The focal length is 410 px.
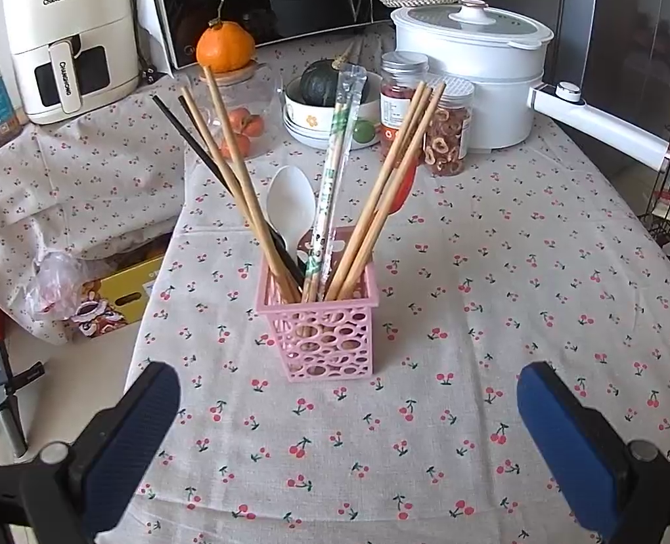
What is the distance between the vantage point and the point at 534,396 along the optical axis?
0.097m

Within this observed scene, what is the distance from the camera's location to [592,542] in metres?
0.192

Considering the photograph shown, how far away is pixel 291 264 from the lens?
287mm

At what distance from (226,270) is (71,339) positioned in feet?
1.874

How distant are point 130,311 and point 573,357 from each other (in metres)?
0.751

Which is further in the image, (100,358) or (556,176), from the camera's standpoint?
(100,358)

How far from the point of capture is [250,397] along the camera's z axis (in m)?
0.311

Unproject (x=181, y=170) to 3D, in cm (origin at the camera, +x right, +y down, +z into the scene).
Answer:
(-28.3, -18.3, 68.9)

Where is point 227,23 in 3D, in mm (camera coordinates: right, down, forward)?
(-145, -327, 448)

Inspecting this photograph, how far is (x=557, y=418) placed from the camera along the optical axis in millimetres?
83

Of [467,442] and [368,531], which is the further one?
[467,442]

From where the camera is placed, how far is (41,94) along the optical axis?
0.488m

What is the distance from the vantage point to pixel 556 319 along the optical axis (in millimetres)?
337

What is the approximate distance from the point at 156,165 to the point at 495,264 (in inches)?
22.74

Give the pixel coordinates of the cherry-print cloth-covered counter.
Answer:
(365,496)

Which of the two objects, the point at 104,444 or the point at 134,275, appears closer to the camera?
the point at 104,444

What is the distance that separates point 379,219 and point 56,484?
224mm

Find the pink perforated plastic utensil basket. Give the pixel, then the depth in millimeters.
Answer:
(324, 329), 271 millimeters

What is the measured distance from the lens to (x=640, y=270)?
0.360 metres
